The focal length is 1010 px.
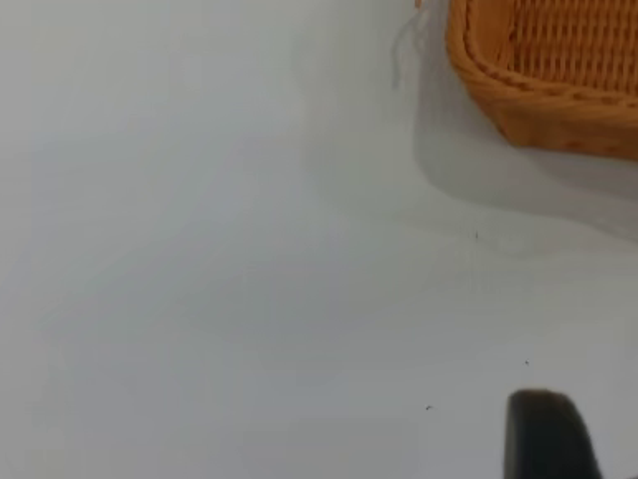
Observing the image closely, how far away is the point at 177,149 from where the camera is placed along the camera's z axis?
0.556 metres

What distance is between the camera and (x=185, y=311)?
1.677 feet

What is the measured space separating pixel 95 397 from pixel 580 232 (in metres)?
0.259

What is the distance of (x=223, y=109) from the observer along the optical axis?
56.8 centimetres

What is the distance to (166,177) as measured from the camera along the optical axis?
54.9 cm

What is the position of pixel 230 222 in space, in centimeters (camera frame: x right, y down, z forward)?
(-4.7, -0.9, 53.4)

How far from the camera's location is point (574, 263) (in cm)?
51.6

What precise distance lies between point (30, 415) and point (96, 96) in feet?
0.604

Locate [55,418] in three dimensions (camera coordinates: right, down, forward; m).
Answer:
(-0.124, 0.085, 0.488)

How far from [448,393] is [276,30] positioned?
24.1cm

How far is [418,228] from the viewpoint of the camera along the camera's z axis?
530 millimetres

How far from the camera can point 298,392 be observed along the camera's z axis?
19.21 inches

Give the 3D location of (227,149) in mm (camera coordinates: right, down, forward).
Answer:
(-50, -50, 556)

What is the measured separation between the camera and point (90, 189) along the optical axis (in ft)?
1.791

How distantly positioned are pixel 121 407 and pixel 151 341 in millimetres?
35

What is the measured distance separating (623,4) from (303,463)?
0.320 meters

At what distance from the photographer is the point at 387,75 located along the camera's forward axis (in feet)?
1.894

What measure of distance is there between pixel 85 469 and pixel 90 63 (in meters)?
0.234
